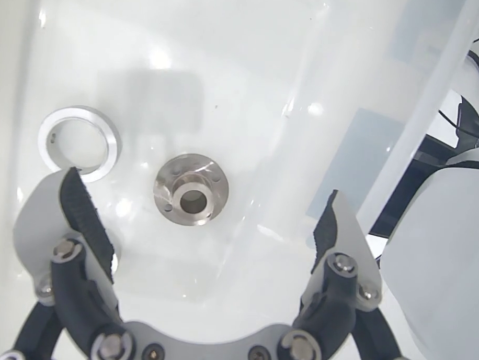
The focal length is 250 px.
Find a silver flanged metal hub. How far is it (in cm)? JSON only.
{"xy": [217, 186], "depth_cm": 19.0}
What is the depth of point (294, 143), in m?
0.191
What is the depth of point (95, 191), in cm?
18.4
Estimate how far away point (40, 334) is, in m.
0.071
